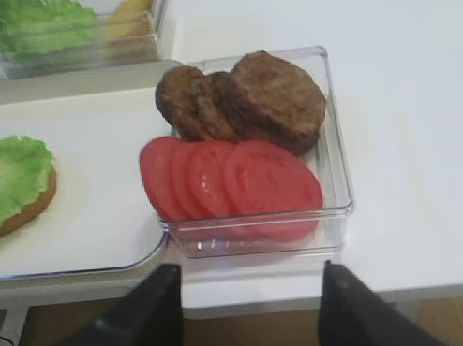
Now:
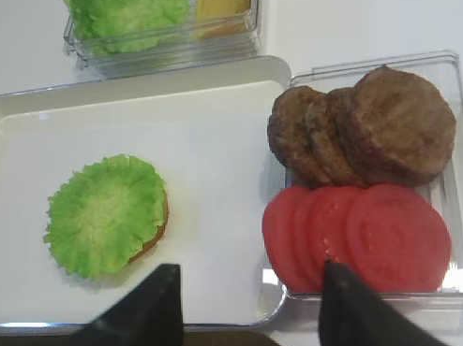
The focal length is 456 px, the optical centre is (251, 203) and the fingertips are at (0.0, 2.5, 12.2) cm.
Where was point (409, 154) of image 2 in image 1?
[282, 115]
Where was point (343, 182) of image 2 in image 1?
[224, 139]
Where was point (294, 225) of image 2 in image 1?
[173, 164]
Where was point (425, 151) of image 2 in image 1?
[298, 115]
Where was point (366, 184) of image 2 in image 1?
[245, 139]
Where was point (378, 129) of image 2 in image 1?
[254, 91]
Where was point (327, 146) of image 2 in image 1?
[210, 108]
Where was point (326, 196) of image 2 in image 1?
[206, 145]
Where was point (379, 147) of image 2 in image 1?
[254, 103]
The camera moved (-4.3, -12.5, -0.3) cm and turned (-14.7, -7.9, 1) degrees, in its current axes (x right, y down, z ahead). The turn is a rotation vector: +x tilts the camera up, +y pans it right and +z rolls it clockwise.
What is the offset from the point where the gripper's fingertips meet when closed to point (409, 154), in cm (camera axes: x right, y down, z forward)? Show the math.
In image 1: (282, 115)
Lens distortion: small
Corrected for the turn = (282, 115) rotated by (14.7, 7.9, -1) degrees = (349, -20)
Disparity in y = -20 - 154 = -174 px
Pixels from centre = -20 - 203 = -223 px
Depth = (focal length × move down - pixels from centre × move ahead) / disparity = (456 × (-12.5) - (-223) × (-0.3)) / (-174) = (-5700 - 66.9) / (-174) = -5766.9 / (-174) = 33.1 cm
Right of the camera = (x - centre x) × depth / focal length = (409 - 251) × 33.1 / 456 = 11.5 cm
Down from the camera = (y - centre y) × depth / focal length = (154 - 203) × 33.1 / 456 = -3.6 cm
Offset = (right, down, depth) - fingertips = (11.5, -3.6, 33.1) - (0.0, 2.5, 12.2) = (11.5, -6.1, 20.9) cm
Between the fingers? no
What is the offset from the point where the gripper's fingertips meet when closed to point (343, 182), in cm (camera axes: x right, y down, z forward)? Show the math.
In image 1: (224, 139)
Lens distortion: small
Corrected for the turn = (224, 139) rotated by (14.7, 7.9, -1) degrees = (285, 12)
Disparity in y = 12 - 182 = -170 px
Pixels from centre = 12 - 203 = -191 px
Depth = (focal length × move down - pixels from centre × move ahead) / disparity = (456 × (-12.5) - (-191) × (-0.3)) / (-170) = (-5700 - 57.3) / (-170) = -5757.3 / (-170) = 33.9 cm
Right of the camera = (x - centre x) × depth / focal length = (343 - 251) × 33.9 / 456 = 6.8 cm
Down from the camera = (y - centre y) × depth / focal length = (182 - 203) × 33.9 / 456 = -1.6 cm
Offset = (right, down, depth) - fingertips = (6.8, -1.6, 33.9) - (0.0, 2.5, 12.2) = (6.8, -4.1, 21.7) cm
Between the fingers? no
